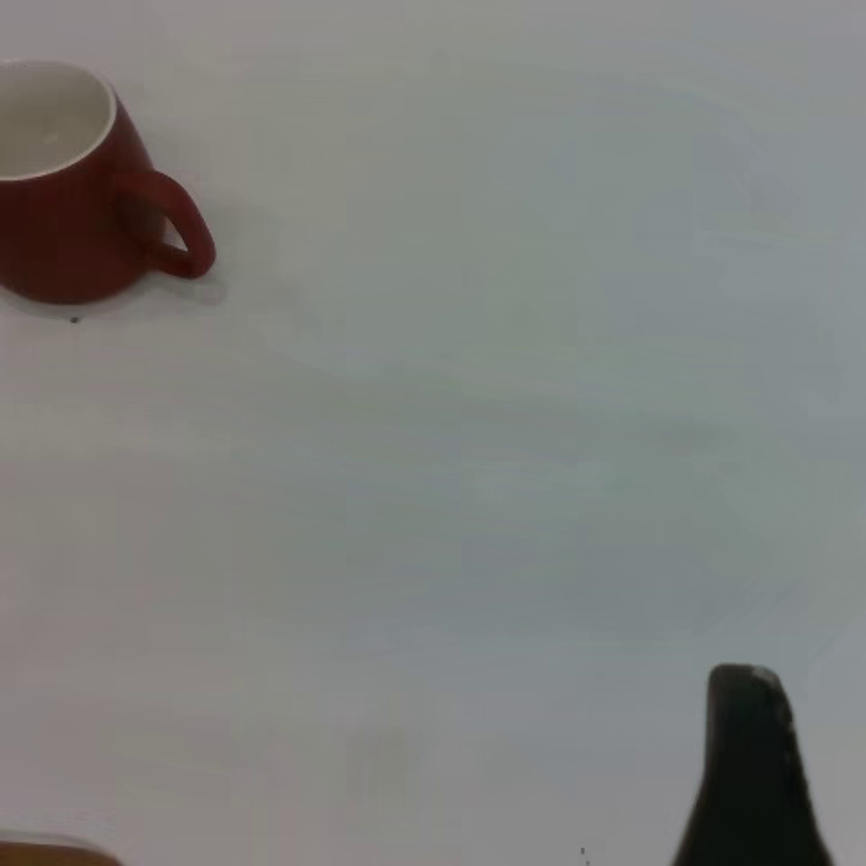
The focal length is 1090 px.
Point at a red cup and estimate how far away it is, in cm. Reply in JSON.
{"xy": [73, 190], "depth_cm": 48.3}
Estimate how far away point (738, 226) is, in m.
0.617
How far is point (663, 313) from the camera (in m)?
0.583
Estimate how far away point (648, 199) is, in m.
0.621
